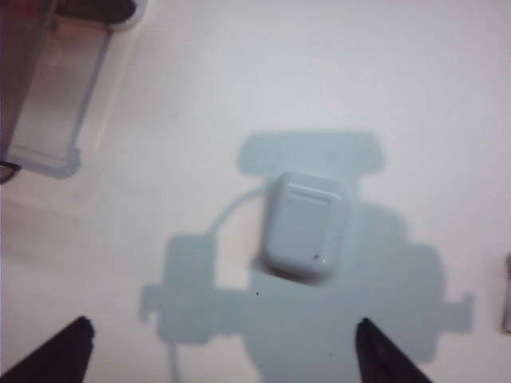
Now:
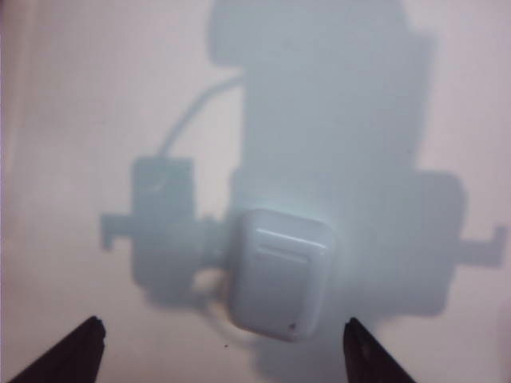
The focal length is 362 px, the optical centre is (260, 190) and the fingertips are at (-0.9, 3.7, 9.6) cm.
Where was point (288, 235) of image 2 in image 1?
[313, 186]
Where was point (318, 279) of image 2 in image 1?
[336, 219]
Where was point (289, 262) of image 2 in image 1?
[314, 205]
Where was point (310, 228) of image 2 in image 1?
[329, 187]
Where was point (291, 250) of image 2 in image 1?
[315, 196]
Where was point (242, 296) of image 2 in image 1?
[275, 233]
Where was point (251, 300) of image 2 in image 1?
[284, 234]
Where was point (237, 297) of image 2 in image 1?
[271, 234]
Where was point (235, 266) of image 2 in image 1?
[269, 216]
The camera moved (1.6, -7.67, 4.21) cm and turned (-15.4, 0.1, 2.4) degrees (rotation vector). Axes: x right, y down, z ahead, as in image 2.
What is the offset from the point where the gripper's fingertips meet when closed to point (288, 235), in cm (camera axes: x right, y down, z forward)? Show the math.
In image 1: (313, 186)
Lens distortion: small
Without the rotation = (313, 186) rotated by (15.4, -0.1, -2.4) degrees = (312, 84)
Disparity in y = 84 - 235 = -151 px
Pixels from centre = 84 - 190 = -106 px
Depth = (focal length · move down - pixels from centre · move ahead) / disparity = (362 · (-7.67) - (-106) · 4.21) / (-151) = (-2776.54 - (-446.26)) / (-151) = -2330.28 / (-151) = 15.4 cm
Right of the camera = (x - centre x) · depth / focal length = (288 - 260) · 15.4 / 362 = 1.2 cm
Down from the camera = (y - centre y) · depth / focal length = (235 - 190) · 15.4 / 362 = 1.9 cm
From the fingertips = (right, down, depth) - fingertips = (1.2, 1.9, 15.4) - (-0.9, 3.7, 9.6) = (2.1, -1.8, 5.8) cm
Between the fingers? no
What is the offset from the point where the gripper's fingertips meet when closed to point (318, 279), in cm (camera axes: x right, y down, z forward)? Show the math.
In image 1: (336, 219)
Lens distortion: small
Without the rotation = (336, 219) rotated by (15.4, -0.1, -2.4) degrees = (336, 118)
Disparity in y = 118 - 279 = -161 px
Pixels from centre = 118 - 190 = -72 px
Depth = (focal length · move down - pixels from centre · move ahead) / disparity = (362 · (-7.67) - (-72) · 4.21) / (-161) = (-2776.54 - (-303.12)) / (-161) = -2473.42 / (-161) = 15.4 cm
Right of the camera = (x - centre x) · depth / focal length = (318 - 260) · 15.4 / 362 = 2.5 cm
Down from the camera = (y - centre y) · depth / focal length = (279 - 190) · 15.4 / 362 = 3.8 cm
From the fingertips = (right, down, depth) - fingertips = (2.5, 3.8, 15.4) - (-0.9, 3.7, 9.6) = (3.4, 0.1, 5.8) cm
Between the fingers? no
